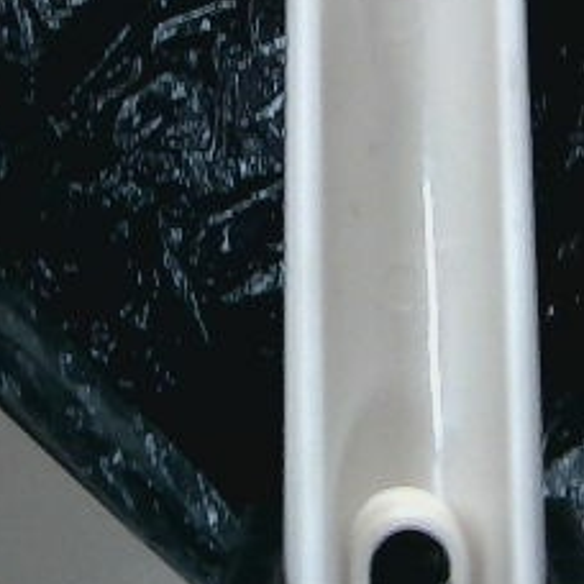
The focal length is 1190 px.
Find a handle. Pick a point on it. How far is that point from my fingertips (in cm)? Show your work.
Where the fingertips would meet: pixel (400, 578), depth ~ 16.0 cm
Handle: pixel (413, 375), depth ~ 15.7 cm
Ahead = object depth - fingertip depth = 15.7 - 16.0 = -0.3 cm
Right of the fingertips ~ 0.1 cm
Down from the fingertips ~ -2.8 cm
Straight-line distance = sqrt(ahead**2 + right**2 + down**2) = sqrt((-0.3)**2 + 0.1**2 + (-2.8)**2) = 2.8 cm
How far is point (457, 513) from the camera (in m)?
0.15
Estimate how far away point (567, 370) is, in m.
0.31
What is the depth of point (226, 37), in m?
0.33
